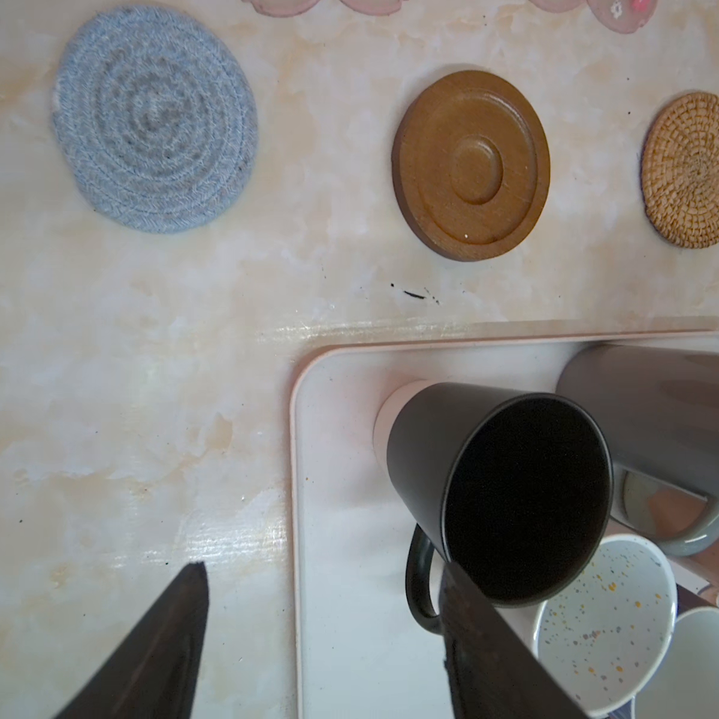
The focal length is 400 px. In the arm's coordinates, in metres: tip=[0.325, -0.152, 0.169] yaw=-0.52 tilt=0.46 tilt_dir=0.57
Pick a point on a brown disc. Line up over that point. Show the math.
Brown disc: pixel (469, 153)
Spot straight below the gripper: (260, 422)
Error right in the picture ~ 0.135 m
Error up in the picture ~ 0.160 m
Picture right, in the arm's axes = (cos(yaw), sin(yaw)) = (cos(-0.52), sin(-0.52)) = (0.868, -0.497)
Picture up, in the arm's axes = (-sin(yaw), cos(yaw)) = (0.497, 0.868)
Move = error right * picture right + error up * picture up = 0.135 * (0.868, -0.497) + 0.160 * (0.497, 0.868) = (0.197, 0.072) m
New position = tip + move = (0.325, -0.152) + (0.197, 0.072) = (0.522, -0.080) m
Distance to move = sqrt(0.197**2 + 0.072**2) = 0.210 m
Lined up already (within 0.02 m)? 0.210 >= 0.02, so no
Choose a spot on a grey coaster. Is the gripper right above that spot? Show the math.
Grey coaster: pixel (153, 103)
Spot straight below the gripper: (260, 422)
Error right in the picture ~ -0.056 m
Error up in the picture ~ 0.168 m
Picture right, in the arm's axes = (cos(yaw), sin(yaw)) = (cos(-0.52), sin(-0.52)) = (0.868, -0.497)
Picture up, in the arm's axes = (-sin(yaw), cos(yaw)) = (0.497, 0.868)
Move = error right * picture right + error up * picture up = -0.056 * (0.868, -0.497) + 0.168 * (0.497, 0.868) = (0.035, 0.174) m
New position = tip + move = (0.325, -0.152) + (0.035, 0.174) = (0.360, 0.022) m
Distance to move = sqrt(0.035**2 + 0.174**2) = 0.177 m
Lined up (within 0.02 m)? 0.177 >= 0.02, so no
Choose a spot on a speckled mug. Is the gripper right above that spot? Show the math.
Speckled mug: pixel (609, 620)
Spot straight below the gripper: (260, 422)
Error right in the picture ~ 0.198 m
Error up in the picture ~ -0.106 m
Picture right, in the arm's axes = (cos(yaw), sin(yaw)) = (cos(-0.52), sin(-0.52)) = (0.868, -0.497)
Picture up, in the arm's axes = (-sin(yaw), cos(yaw)) = (0.497, 0.868)
Move = error right * picture right + error up * picture up = 0.198 * (0.868, -0.497) + (-0.106) * (0.497, 0.868) = (0.119, -0.190) m
New position = tip + move = (0.325, -0.152) + (0.119, -0.190) = (0.444, -0.342) m
Distance to move = sqrt(0.119**2 + (-0.190)**2) = 0.224 m
Lined up (within 0.02 m)? 0.224 >= 0.02, so no
